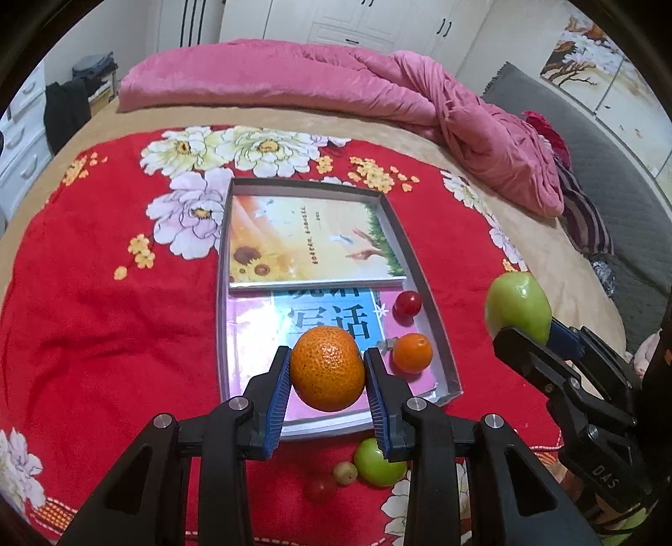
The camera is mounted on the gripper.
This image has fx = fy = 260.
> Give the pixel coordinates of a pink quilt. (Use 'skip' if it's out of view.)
(336, 84)
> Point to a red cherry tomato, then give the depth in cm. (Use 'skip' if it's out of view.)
(408, 303), 28 cm
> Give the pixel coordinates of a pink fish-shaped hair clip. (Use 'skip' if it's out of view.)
skip
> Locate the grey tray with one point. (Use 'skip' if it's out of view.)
(437, 319)
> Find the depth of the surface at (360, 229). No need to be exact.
approximately 34 cm
